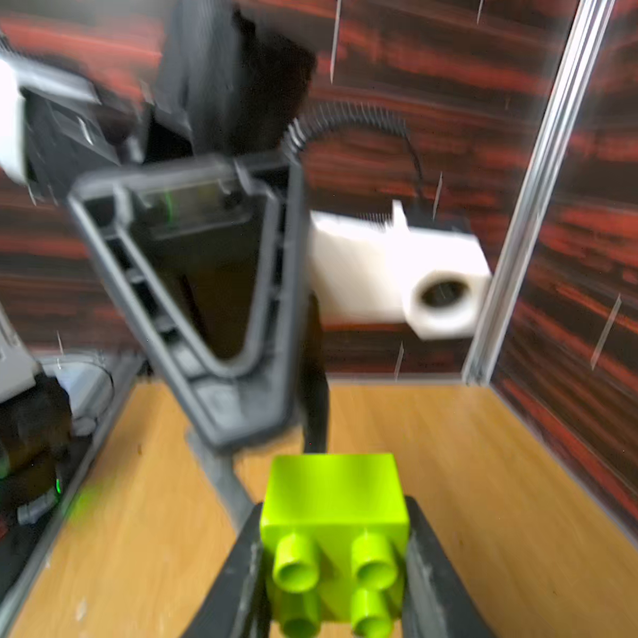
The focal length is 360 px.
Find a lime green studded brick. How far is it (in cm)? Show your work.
Position in the image: (336, 517)
Endpoints: (263, 546), (405, 546)
Apparent size = 405 - 263 = 142 px
Real size: about 3.1 cm
Distance from the camera = focal length * real size / apparent size = 360 * 3.1 / 142 = 7.9 cm
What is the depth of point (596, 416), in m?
0.563
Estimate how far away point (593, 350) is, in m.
0.575
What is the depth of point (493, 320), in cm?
78.0
